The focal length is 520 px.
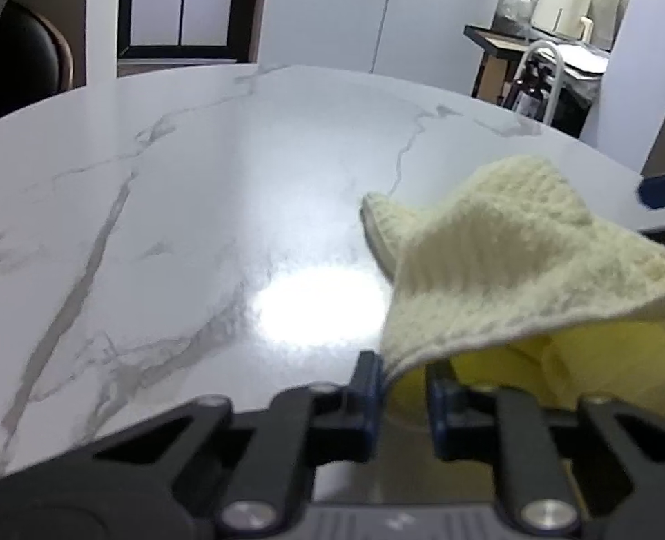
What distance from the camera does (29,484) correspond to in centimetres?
6.3

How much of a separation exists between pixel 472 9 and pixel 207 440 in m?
2.21

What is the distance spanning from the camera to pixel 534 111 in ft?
4.06

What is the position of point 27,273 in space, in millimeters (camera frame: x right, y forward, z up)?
(-130, 189, -3)

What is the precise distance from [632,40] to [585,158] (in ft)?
3.07

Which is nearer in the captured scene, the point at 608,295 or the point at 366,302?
the point at 608,295

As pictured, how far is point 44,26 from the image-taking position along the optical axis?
0.56 metres

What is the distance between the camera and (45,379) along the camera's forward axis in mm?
153

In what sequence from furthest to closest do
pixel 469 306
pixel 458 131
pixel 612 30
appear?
pixel 612 30 > pixel 458 131 > pixel 469 306

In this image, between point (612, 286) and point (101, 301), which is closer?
point (612, 286)

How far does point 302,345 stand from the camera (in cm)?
18.3

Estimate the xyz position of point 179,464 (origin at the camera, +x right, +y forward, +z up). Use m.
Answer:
(-0.025, 0.074, -0.030)

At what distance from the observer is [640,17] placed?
0.96m

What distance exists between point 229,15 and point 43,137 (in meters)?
2.32

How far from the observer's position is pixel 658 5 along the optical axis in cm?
89.5

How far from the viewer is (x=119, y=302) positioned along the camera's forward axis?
18.6 centimetres

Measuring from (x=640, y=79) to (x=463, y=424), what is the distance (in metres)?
1.24

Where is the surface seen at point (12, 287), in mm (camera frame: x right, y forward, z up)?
(-134, 182, -9)

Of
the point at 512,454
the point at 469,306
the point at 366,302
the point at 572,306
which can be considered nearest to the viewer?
the point at 512,454

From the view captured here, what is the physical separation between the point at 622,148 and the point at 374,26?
1.21m

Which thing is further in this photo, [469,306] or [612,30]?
[612,30]

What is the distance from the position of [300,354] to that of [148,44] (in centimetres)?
256.5

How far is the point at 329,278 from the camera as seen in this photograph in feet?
0.70
